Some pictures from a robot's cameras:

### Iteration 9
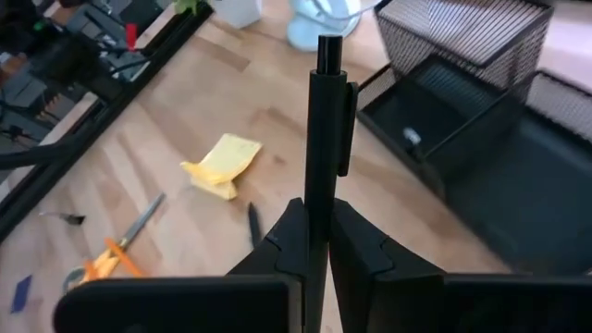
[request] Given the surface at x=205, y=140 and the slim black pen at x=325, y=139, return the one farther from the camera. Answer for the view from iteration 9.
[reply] The surface at x=205, y=140

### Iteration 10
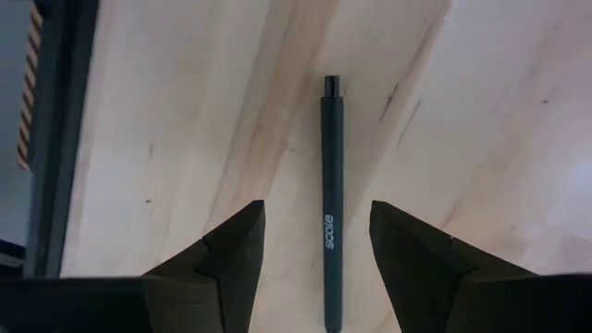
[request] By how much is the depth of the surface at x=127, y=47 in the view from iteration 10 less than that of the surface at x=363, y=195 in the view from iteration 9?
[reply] 14cm

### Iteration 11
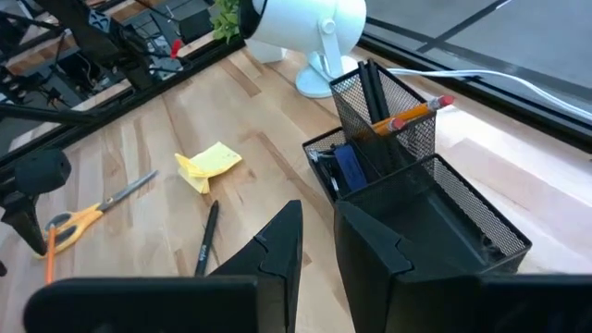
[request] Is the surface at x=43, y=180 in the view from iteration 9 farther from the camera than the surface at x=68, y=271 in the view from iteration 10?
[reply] Yes
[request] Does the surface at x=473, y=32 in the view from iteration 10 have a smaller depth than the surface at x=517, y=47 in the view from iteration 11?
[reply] Yes

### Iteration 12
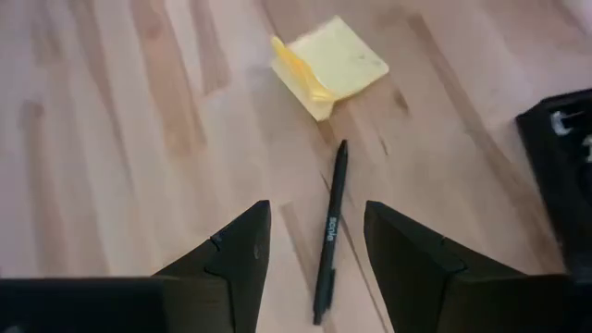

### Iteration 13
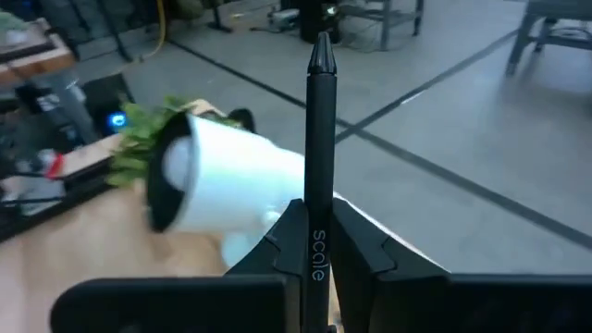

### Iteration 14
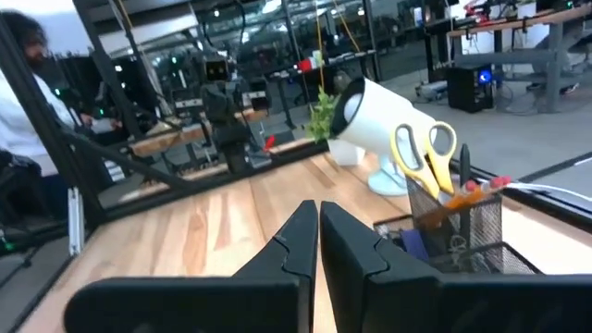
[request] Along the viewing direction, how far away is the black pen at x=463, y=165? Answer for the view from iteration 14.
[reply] 32cm
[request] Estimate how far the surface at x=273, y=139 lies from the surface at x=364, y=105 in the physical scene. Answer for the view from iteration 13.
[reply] 76cm
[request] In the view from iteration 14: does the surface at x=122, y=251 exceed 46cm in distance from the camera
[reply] Yes
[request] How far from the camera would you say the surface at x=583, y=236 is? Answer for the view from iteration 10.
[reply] 15cm
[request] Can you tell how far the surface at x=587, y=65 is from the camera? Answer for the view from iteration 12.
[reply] 22cm
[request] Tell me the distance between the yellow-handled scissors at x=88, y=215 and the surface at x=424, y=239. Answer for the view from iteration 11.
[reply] 45cm
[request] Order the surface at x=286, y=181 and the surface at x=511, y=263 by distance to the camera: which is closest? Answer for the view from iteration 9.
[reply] The surface at x=511, y=263
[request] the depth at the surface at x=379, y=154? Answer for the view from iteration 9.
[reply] 29cm
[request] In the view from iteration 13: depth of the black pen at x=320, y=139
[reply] 10cm
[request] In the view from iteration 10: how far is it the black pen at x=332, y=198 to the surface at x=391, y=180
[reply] 3cm
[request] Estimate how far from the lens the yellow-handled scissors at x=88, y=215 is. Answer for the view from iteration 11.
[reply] 44cm
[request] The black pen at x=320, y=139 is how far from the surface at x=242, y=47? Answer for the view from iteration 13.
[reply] 386cm
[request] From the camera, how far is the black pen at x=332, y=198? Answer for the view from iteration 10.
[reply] 14cm
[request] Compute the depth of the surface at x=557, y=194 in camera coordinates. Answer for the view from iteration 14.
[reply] 38cm
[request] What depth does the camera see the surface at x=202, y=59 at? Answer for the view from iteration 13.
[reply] 348cm
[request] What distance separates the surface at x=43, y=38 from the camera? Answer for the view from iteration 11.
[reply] 138cm
